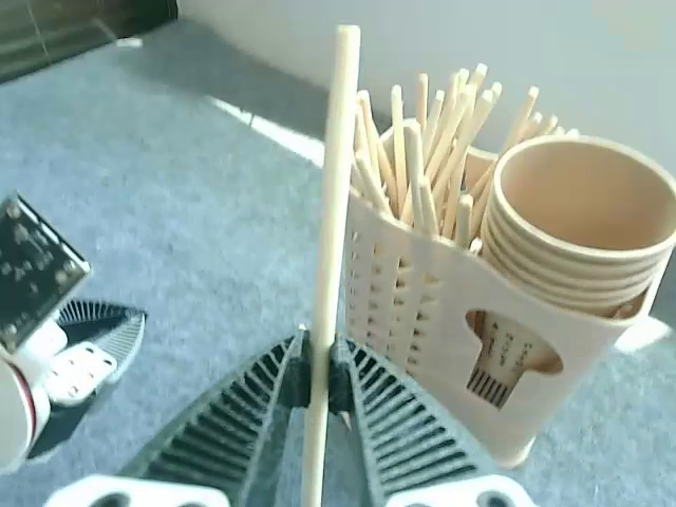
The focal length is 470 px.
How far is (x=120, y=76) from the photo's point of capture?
1.982 feet

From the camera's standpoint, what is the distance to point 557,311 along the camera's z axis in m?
0.193

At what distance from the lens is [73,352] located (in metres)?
0.219

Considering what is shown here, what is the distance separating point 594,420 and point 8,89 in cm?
70.3

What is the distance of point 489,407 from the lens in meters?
0.270

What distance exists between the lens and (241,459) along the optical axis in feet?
0.275

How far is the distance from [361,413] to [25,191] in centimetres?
48.2

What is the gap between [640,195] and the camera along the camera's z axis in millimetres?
207

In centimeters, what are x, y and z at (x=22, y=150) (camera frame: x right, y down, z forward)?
(-34.1, -10.8, 49.7)

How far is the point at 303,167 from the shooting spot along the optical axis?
1.646 feet

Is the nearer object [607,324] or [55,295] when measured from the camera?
[55,295]

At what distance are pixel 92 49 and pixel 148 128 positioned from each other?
0.837 ft

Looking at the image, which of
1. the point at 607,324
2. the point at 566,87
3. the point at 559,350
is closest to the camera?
the point at 607,324

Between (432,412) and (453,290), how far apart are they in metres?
0.136

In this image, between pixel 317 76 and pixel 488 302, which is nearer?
pixel 488 302

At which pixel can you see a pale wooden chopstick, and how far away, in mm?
(329,211), 116 mm

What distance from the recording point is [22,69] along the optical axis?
625 millimetres

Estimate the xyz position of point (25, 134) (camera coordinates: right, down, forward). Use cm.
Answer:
(-35.0, -12.9, 51.4)
